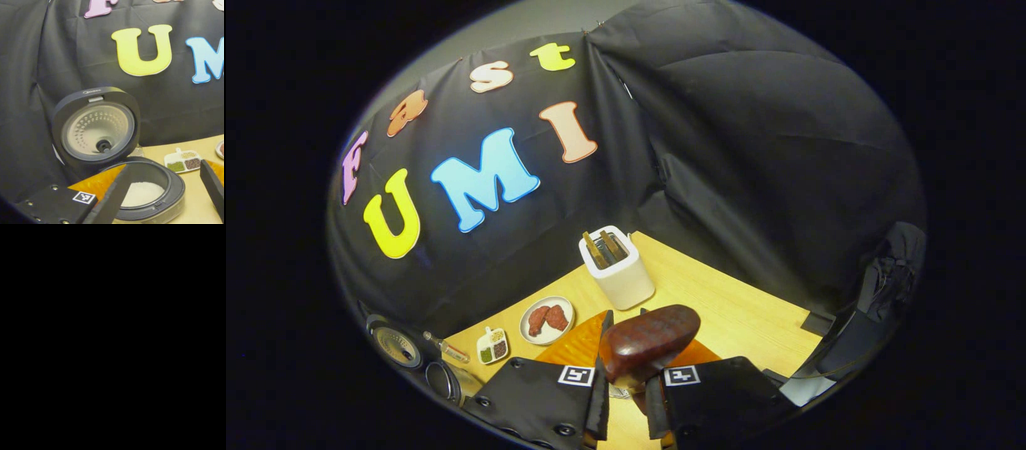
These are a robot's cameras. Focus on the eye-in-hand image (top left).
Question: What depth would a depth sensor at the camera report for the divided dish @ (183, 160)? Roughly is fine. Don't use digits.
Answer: Fifty-eight centimetres.

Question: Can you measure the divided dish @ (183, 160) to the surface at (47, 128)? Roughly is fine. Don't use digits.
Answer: Ninety centimetres.

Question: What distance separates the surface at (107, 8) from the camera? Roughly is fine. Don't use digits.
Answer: Seventy-four centimetres.

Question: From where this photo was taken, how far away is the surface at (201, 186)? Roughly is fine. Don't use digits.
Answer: Thirty-nine centimetres.

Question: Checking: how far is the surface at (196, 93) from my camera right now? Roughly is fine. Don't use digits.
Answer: Seventy-one centimetres.

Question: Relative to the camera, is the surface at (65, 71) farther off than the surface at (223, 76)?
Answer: Yes.

